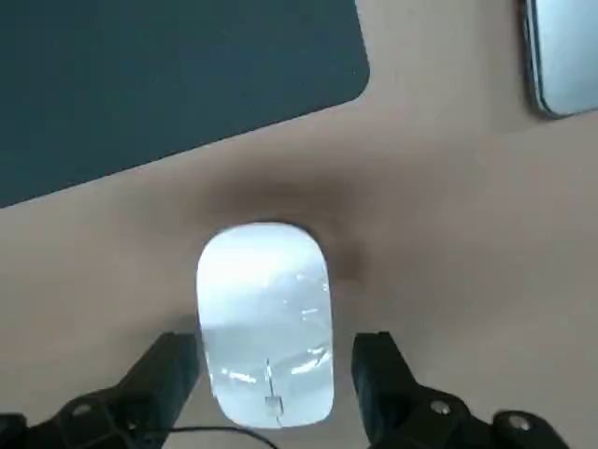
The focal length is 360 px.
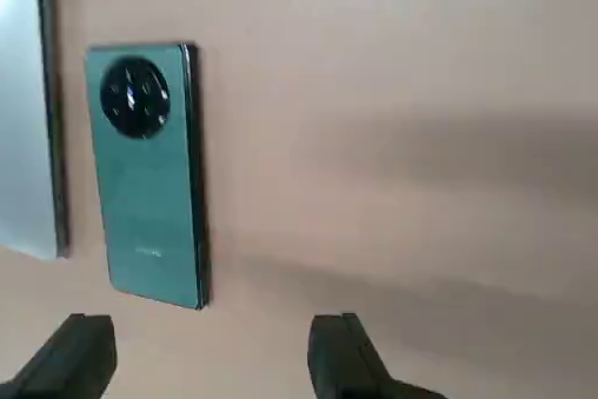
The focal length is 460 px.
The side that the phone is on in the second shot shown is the left.
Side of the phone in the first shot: right.
